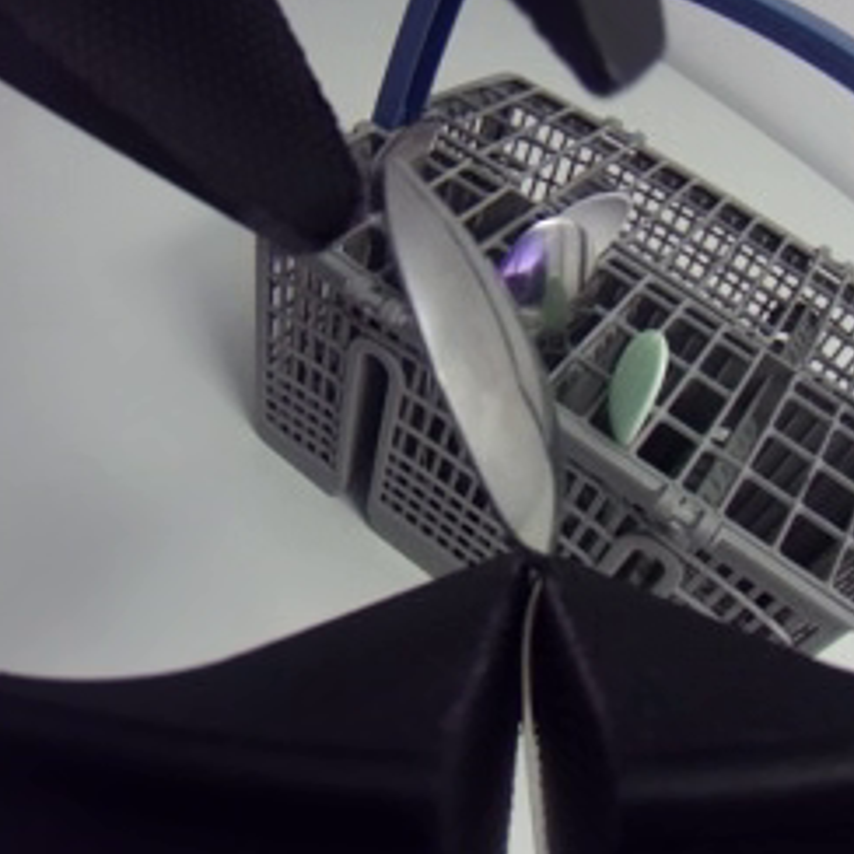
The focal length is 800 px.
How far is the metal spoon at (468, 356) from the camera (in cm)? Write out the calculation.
True size ≈ 1.3 cm
Endpoints: (431, 373), (527, 332)
Size in the image = √((527 − 431)² + (373 − 332)²) = 104 px
Depth = focal length × true size ÷ size in the image = 800 × 1.3 ÷ 104 = 10.0 cm
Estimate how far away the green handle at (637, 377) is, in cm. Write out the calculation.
True size ≈ 3.0 cm
Endpoints: (613, 438), (656, 330)
Size in the image = √((656 − 613)² + (438 − 330)²) = 116 px
Depth = focal length × true size ÷ size in the image = 800 × 3.0 ÷ 116 = 20.7 cm
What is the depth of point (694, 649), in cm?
6.3
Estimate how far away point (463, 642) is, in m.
0.07
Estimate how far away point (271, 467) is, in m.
0.30
